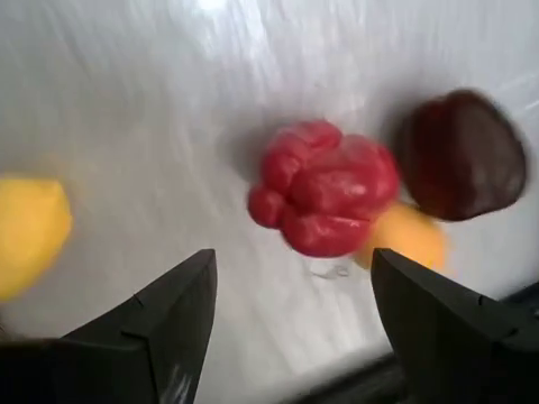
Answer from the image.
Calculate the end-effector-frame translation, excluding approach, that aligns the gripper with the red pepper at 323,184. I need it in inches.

right: 0.8 inches, up: 0.1 inches

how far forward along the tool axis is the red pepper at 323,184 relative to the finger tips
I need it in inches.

2.8 inches

